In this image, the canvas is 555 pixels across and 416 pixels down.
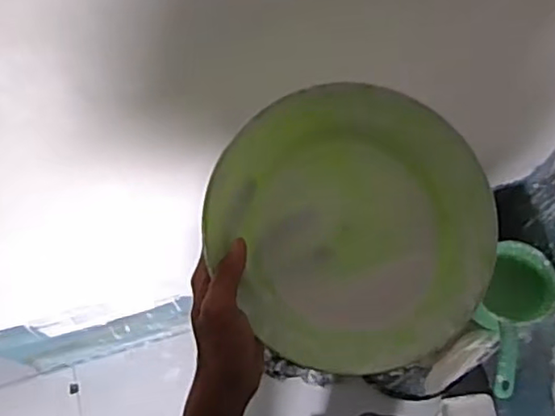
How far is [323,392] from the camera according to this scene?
1505 mm

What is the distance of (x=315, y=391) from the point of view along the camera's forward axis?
1506 millimetres

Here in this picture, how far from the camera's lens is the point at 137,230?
1198mm

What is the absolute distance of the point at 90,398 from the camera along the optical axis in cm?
152.7

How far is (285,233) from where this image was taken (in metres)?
0.496

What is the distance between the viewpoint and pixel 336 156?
492 mm

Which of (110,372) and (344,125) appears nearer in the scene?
(344,125)

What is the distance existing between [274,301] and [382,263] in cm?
9.2

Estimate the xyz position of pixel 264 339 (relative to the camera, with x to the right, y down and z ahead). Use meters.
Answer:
(-0.009, 0.096, 0.454)

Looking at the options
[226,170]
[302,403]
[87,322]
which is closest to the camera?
[226,170]

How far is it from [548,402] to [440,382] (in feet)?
0.726

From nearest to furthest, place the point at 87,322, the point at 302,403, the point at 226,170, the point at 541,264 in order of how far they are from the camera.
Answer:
the point at 226,170, the point at 541,264, the point at 87,322, the point at 302,403

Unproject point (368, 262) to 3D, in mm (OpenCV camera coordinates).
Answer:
(72, 43, 495)

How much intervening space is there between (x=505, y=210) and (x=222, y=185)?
2.957 feet

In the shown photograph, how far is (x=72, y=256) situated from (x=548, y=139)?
0.884m

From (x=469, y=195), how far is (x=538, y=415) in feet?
2.956

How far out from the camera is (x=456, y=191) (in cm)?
47.9

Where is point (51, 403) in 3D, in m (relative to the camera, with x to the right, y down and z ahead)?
(-0.564, 0.487, 1.540)

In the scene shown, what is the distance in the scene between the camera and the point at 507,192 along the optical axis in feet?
3.935

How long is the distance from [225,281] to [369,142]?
0.158 meters

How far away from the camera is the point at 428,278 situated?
48.4cm

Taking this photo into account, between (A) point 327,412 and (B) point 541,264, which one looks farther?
(A) point 327,412

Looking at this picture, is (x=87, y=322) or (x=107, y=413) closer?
(x=87, y=322)
